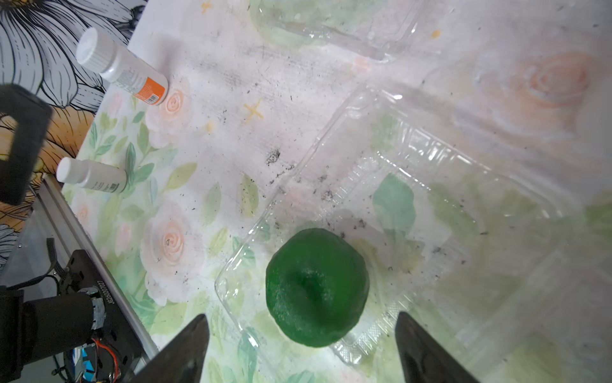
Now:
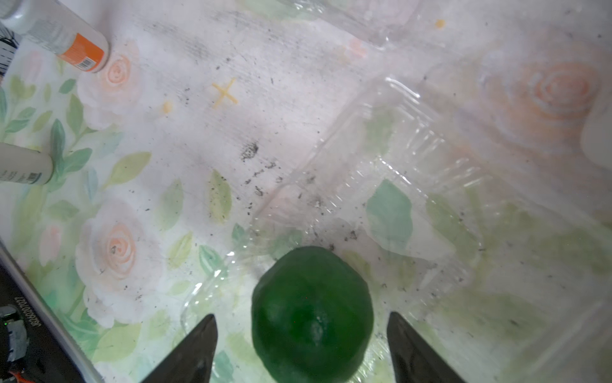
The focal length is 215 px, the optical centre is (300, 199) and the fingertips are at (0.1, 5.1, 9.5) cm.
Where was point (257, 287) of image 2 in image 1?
[269, 264]
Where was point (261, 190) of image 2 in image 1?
[282, 189]
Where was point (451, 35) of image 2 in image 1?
[447, 42]
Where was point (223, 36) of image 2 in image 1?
[252, 66]
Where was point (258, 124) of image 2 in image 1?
[279, 134]
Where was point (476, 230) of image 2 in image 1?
[476, 216]
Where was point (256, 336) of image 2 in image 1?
[270, 302]
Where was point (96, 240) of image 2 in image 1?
[155, 235]
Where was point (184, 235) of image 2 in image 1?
[221, 228]
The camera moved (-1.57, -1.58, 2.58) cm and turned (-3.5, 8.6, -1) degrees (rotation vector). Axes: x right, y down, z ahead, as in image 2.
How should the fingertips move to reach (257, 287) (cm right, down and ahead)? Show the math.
Match in image 1: (269, 264)
Lens distortion: small
With the camera's turn undone = (269, 264) rotated by (3.5, -8.6, 1) degrees = (235, 251)
Shift in y = 251 - 287 = -36 px
Pixels from centre = 251 - 199 = 52 px
Depth = (focal length · move down - pixels from centre · move ahead) / shift = (215 · (-1.58) - 52 · 2.58) / (-36) = (-339.7 - 134.16) / (-36) = -473.86 / (-36) = 13.2 cm
Right of the camera ≈ -2.6 cm
Down from the camera ≈ 5.0 cm
From the fingertips = (right, down, depth) - fingertips = (-2.6, 5.0, 13.2) - (0.1, 5.1, 9.5) = (-2.7, -0.1, 3.7) cm
If I closed now, would that point be between the fingertips? no
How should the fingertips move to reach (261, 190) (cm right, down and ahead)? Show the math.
Match in image 1: (282, 189)
Lens distortion: small
With the camera's turn undone = (282, 189) rotated by (3.5, -8.6, 1) degrees = (249, 175)
Shift in y = 175 - 190 = -15 px
Pixels from centre = 175 - 199 = -24 px
Depth = (focal length · move down - pixels from centre · move ahead) / shift = (215 · (-1.58) - (-24) · 2.58) / (-15) = (-339.7 - (-61.92)) / (-15) = -277.78 / (-15) = 18.5 cm
Right of the camera = (x - centre x) · depth / focal length = (261 - 300) · 18.5 / 215 = -3.4 cm
Down from the camera = (y - centre y) · depth / focal length = (190 - 199) · 18.5 / 215 = -0.8 cm
From the fingertips = (right, down, depth) - fingertips = (-3.4, -0.8, 18.5) - (0.1, 5.1, 9.5) = (-3.5, -5.9, 9.0) cm
If I closed now, would that point be between the fingertips? no
